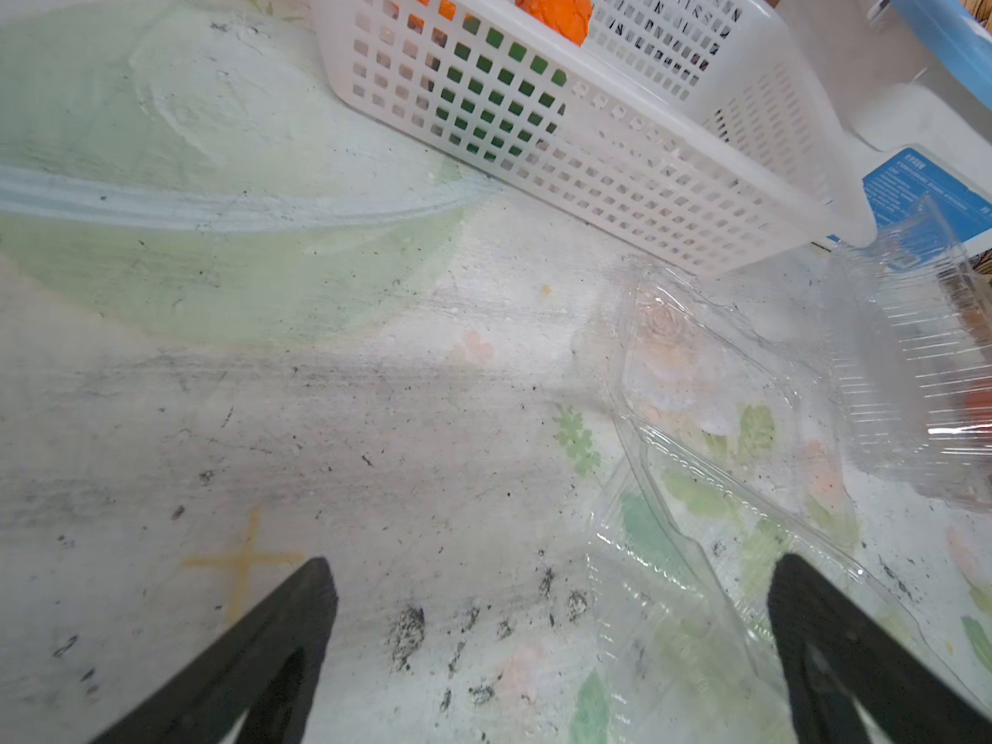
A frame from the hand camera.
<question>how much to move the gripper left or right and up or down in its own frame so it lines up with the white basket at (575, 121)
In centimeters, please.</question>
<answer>You'd move 0.8 centimeters right and 7.4 centimeters up.</answer>
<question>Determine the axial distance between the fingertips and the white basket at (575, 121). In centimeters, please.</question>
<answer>The white basket at (575, 121) is 17.3 centimeters ahead.</answer>
